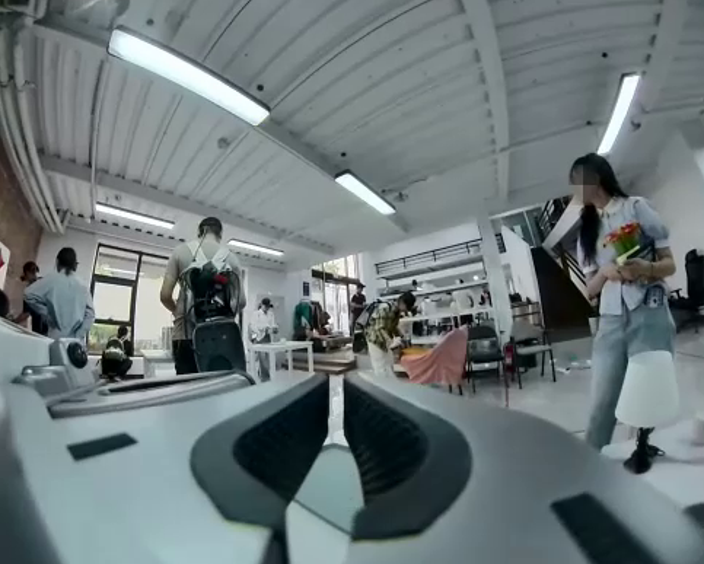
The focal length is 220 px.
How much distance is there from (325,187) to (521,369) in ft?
13.609

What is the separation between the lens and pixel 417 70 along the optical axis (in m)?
1.379

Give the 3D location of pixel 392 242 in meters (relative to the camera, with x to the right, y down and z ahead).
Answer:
(0.931, -0.882, 4.894)

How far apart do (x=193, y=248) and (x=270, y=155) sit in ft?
5.410

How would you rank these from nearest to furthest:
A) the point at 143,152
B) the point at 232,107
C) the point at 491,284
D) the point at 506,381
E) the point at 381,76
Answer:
the point at 232,107
the point at 381,76
the point at 143,152
the point at 506,381
the point at 491,284

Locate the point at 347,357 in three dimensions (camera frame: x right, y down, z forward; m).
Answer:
(-0.088, 1.819, 5.162)

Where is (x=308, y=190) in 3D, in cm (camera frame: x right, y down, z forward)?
(-63.7, -136.2, 303.4)

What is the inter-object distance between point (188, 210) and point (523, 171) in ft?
17.545

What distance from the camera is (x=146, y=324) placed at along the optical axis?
363.1 cm

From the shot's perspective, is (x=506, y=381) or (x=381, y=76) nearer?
(x=381, y=76)

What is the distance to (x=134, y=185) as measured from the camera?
2.096 metres

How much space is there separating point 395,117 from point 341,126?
1.873 ft

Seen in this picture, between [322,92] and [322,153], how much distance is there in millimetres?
817

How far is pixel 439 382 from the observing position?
7.437ft

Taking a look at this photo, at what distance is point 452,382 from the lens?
7.411ft

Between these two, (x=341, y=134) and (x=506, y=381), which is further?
(x=506, y=381)

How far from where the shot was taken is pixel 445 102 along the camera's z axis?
5.645ft

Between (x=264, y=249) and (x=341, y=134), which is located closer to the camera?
(x=341, y=134)

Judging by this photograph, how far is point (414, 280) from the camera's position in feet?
13.286

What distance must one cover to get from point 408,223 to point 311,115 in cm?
320.5

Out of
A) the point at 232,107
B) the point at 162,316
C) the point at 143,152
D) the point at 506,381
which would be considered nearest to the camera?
the point at 232,107

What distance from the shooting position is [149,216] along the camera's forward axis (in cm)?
246.1

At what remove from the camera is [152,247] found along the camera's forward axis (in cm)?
381.9
